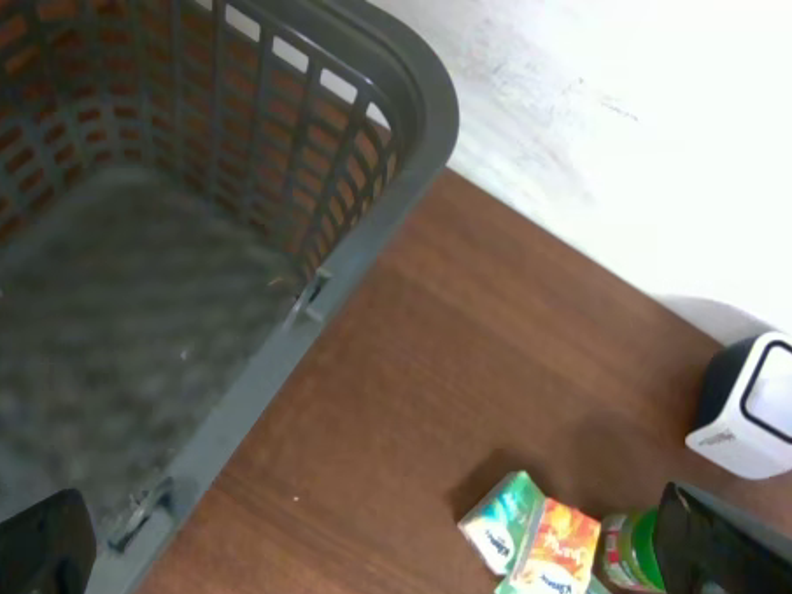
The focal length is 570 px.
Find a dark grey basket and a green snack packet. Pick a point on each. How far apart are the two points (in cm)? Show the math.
Dark grey basket: at (125, 176), depth ≈ 50.4 cm
Green snack packet: at (495, 524), depth ≈ 47.4 cm
Offset across the image ≈ 44.0 cm
Depth offset = 50.4 − 47.4 = 3.0 cm
Total distance = √(offset across the image² + depth offset²) = √(44.0² + 3.0²) = 44.1 cm
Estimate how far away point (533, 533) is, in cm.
46.0
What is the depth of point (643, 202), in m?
0.554
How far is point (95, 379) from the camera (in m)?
0.442
